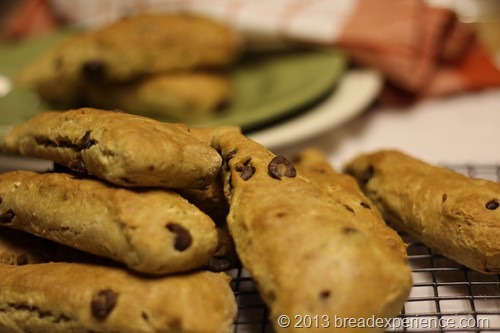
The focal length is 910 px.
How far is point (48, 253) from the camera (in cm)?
32.8
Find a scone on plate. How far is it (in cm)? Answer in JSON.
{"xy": [140, 64], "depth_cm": 49.8}
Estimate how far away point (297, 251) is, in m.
0.28
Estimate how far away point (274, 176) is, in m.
0.31
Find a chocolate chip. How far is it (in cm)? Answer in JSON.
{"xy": [103, 303], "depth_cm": 28.4}
